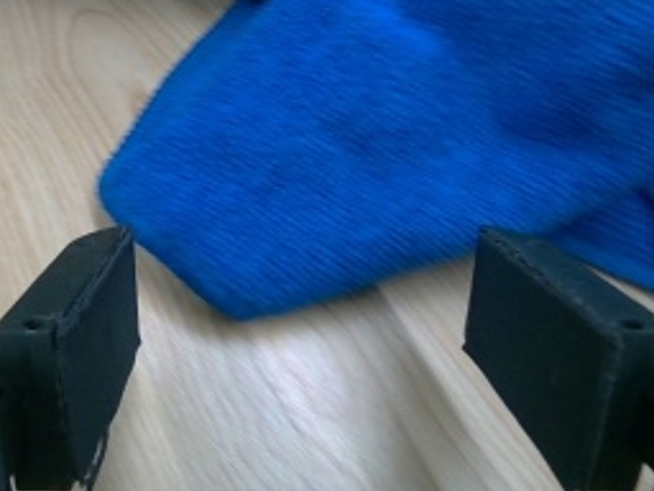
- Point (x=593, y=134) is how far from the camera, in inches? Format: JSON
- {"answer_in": 5.1}
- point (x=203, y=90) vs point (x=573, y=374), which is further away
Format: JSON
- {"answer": "point (x=203, y=90)"}
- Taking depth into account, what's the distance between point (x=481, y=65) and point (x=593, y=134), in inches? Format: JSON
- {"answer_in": 1.1}
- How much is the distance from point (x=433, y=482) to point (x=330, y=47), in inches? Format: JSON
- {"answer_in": 3.7}
